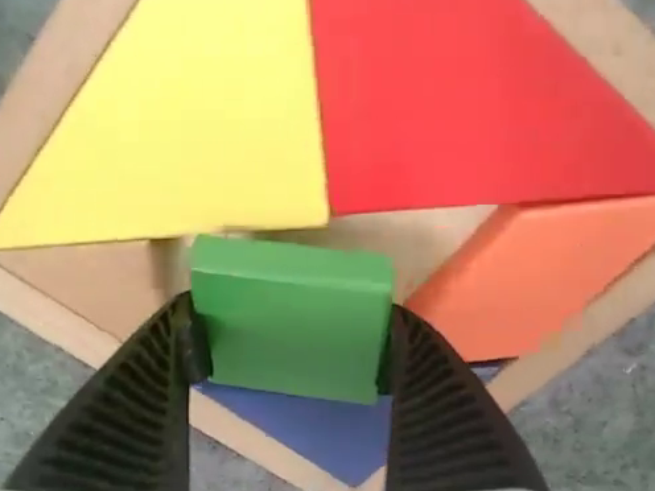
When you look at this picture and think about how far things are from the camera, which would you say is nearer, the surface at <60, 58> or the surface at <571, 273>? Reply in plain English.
The surface at <60, 58> is the nearer one.
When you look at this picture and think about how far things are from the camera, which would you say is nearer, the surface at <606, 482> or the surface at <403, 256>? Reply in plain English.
The surface at <403, 256> is the nearer one.
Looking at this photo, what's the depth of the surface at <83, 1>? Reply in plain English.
It's roughly 3.9 in from the lens.
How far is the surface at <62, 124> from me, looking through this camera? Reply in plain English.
It's roughly 4.4 in from the lens.
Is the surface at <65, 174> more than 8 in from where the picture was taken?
no
